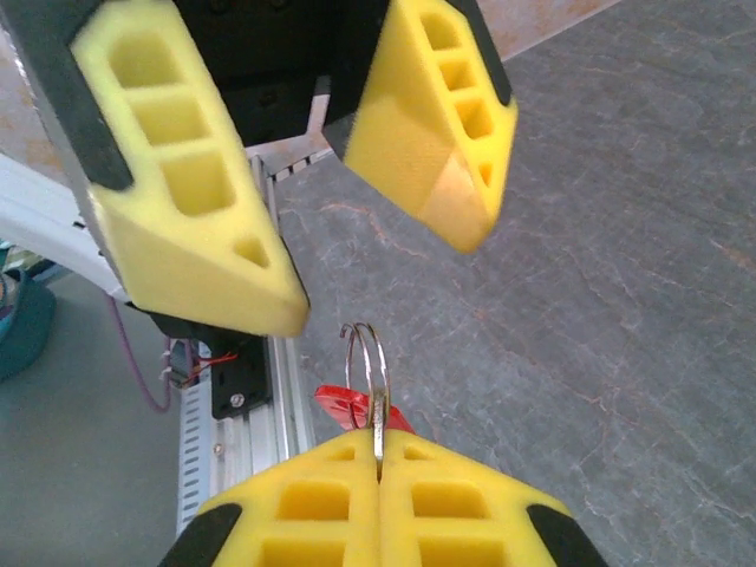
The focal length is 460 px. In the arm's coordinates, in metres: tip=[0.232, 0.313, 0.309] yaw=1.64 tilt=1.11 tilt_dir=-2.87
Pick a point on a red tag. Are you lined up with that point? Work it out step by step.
Red tag: pixel (337, 401)
Spot straight below the gripper: (541, 557)
Offset right in the image ≈ -0.015 m
Offset up in the image ≈ 0.015 m
Image right, in the arm's axes = (cos(yaw), sin(yaw)) = (cos(1.64), sin(1.64)) = (-0.069, 0.998)
Image up, in the arm's axes = (-sin(yaw), cos(yaw)) = (-0.998, -0.069)
Move = offset right × image right + offset up × image up = -0.015 × (-0.069, 0.998) + 0.015 × (-0.998, -0.069) = (-0.014, -0.016) m
New position = tip + move = (0.232, 0.313) + (-0.014, -0.016) = (0.218, 0.297) m
Distance to move = √((-0.014)² + (-0.016)²) = 0.021 m
Lined up (within 0.02 m)? 0.021 ≥ 0.02, so no
